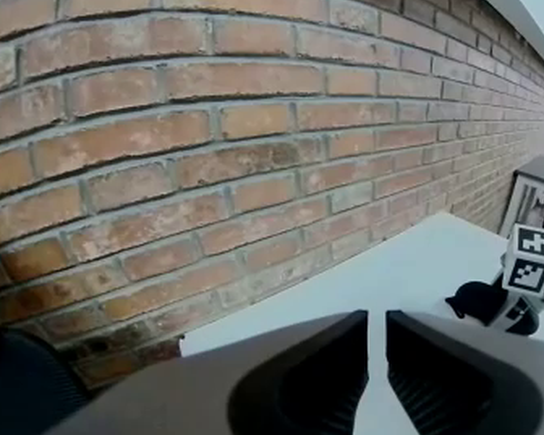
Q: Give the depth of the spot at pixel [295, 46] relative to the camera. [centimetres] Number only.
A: 32.9
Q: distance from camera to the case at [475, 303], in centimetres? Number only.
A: 33.0
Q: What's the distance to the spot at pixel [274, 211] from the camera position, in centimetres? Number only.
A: 43.7
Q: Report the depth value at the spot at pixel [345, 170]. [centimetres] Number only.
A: 46.1
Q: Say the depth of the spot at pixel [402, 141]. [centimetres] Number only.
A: 48.9
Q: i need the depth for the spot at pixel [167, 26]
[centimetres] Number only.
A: 26.9
